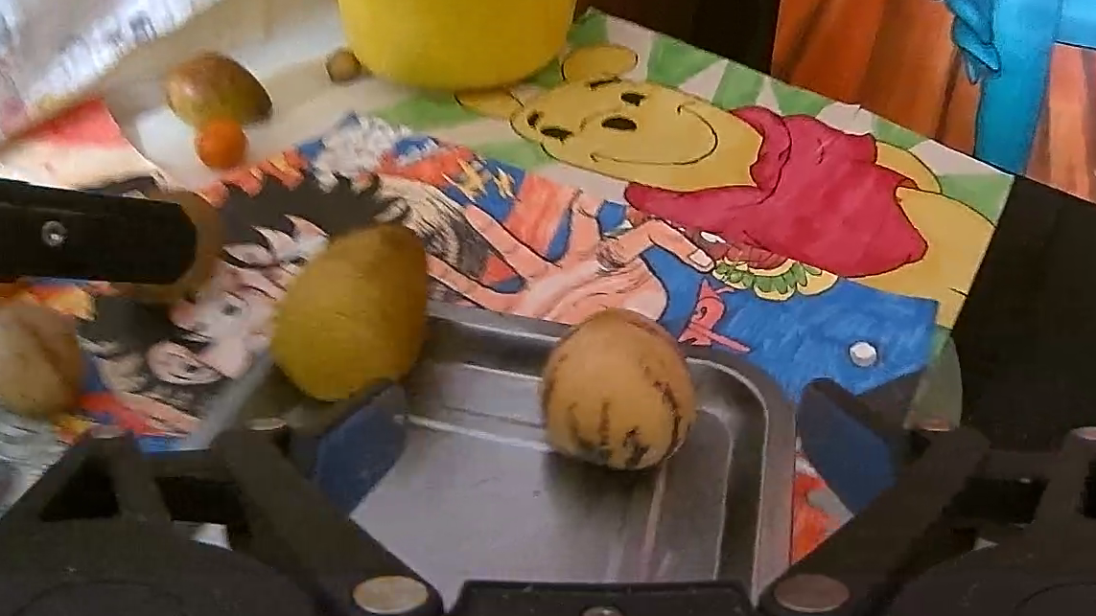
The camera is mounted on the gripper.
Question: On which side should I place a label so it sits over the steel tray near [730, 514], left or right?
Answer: right

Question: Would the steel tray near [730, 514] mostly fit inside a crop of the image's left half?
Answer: no

